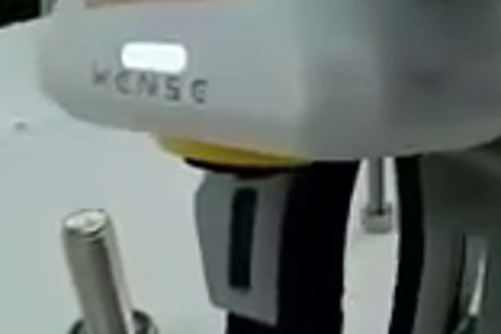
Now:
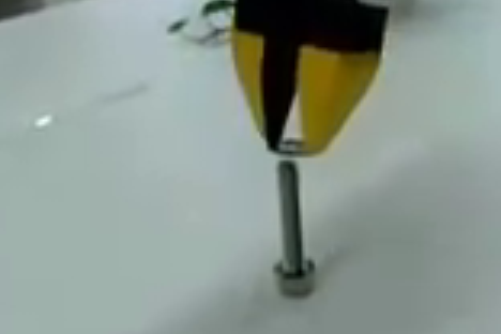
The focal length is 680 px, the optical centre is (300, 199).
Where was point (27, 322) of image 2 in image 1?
[140, 243]
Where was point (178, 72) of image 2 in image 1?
hidden
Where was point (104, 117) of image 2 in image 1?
hidden
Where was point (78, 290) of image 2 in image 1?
[186, 221]
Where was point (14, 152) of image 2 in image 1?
hidden
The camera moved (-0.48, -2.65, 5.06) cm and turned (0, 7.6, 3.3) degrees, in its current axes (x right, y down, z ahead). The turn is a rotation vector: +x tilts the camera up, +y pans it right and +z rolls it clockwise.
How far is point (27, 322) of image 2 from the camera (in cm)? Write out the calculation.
In image 1: (140, 243)
Lens distortion: too large to triangulate
Estimated depth ≈ 29.1 cm
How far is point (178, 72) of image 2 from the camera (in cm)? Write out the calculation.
In image 1: hidden, so can't triangulate
Estimated depth ≈ 66.8 cm
